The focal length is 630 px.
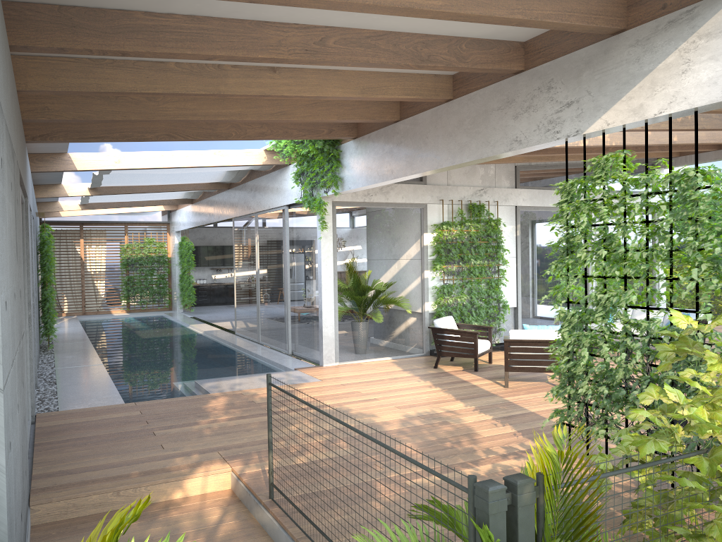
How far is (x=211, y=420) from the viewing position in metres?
6.78

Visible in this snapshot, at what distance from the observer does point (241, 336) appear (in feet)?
46.6

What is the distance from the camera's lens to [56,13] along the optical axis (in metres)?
3.98

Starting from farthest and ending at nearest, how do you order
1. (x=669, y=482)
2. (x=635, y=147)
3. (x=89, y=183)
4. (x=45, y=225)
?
(x=89, y=183) → (x=45, y=225) → (x=635, y=147) → (x=669, y=482)

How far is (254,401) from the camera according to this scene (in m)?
7.64

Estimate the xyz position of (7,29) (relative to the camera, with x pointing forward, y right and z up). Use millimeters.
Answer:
(3853, -2179, 1484)

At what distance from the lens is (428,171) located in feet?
23.4

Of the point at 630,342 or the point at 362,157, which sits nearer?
the point at 630,342

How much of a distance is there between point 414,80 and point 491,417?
3.65 meters

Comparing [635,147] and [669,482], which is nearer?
[669,482]

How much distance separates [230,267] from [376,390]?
1752 centimetres

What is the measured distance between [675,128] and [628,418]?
6.99m

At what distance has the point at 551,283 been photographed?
12.3m

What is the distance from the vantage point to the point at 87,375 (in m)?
9.67

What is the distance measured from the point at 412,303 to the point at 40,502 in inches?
280

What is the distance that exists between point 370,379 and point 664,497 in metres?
6.03

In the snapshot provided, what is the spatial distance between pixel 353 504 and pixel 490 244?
765cm

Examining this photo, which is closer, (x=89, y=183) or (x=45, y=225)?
(x=45, y=225)

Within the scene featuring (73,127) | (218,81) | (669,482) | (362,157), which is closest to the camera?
(669,482)

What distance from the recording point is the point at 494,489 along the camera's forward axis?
2234 mm

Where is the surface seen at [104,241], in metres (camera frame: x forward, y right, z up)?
(21.12, -8.66, 0.99)

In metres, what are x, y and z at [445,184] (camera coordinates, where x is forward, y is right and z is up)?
(11.08, 1.49, 1.53)

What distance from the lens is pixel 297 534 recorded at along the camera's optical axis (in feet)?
13.0
